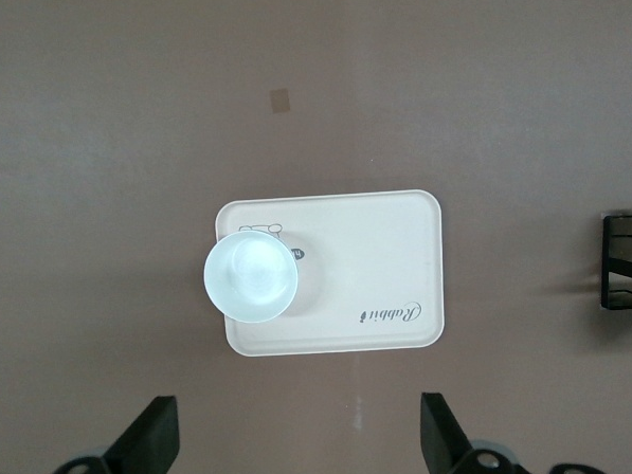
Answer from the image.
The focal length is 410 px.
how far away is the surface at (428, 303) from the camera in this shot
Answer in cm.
Approximately 56.9 cm.
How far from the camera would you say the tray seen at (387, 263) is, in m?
Approximately 0.566 m.
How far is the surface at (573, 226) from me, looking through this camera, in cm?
Approximately 55.1 cm.
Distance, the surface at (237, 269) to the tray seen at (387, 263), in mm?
Approximately 206 mm.
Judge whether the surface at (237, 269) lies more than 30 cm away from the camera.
Yes.
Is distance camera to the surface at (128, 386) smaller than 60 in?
Yes.
